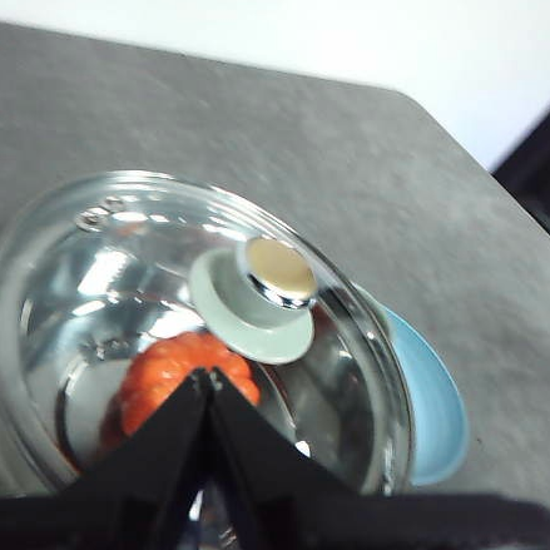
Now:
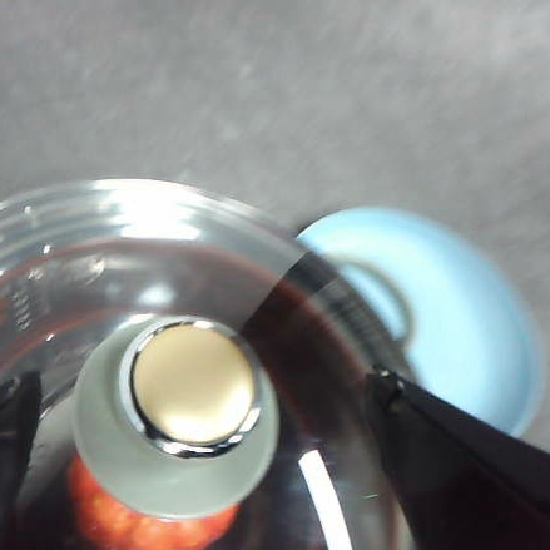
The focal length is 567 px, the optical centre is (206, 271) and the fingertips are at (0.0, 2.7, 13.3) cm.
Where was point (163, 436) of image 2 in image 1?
[265, 287]
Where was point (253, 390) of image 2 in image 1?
[313, 287]
